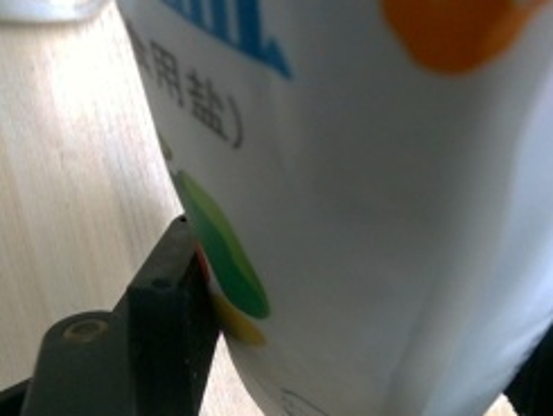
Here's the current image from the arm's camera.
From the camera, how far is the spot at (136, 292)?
7.4 cm
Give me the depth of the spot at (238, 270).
6.7 cm
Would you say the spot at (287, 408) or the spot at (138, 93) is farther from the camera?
the spot at (138, 93)
